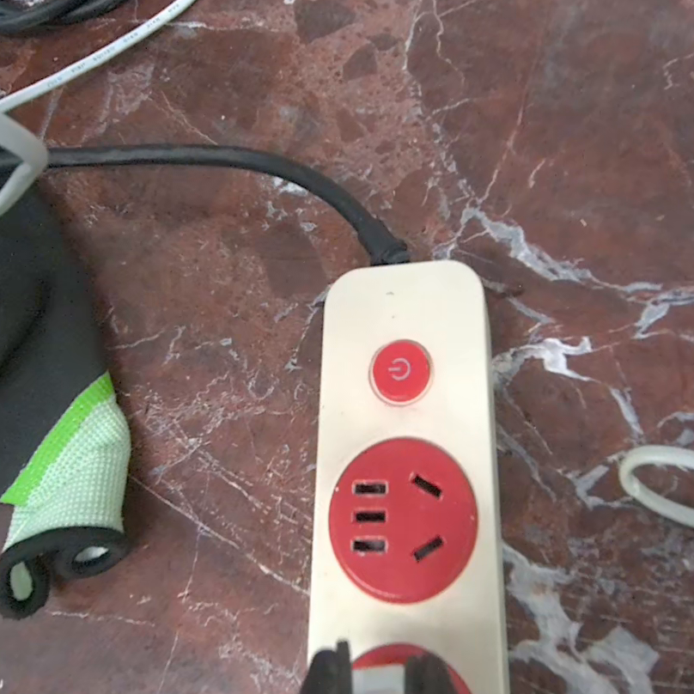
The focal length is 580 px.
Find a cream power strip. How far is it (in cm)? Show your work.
Location: (406, 514)
Edge pixels: (313, 552), (501, 541)
Span in pixels = √((501 − 313)² + (552 − 541)²) = 188 px
True span ≈ 4.6 cm
Distance from the camera = focal length × true span ÷ span in pixels = 580 × 4.6 ÷ 188 = 14.2 cm
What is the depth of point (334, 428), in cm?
15.5
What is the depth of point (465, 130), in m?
0.213
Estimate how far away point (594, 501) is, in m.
0.162
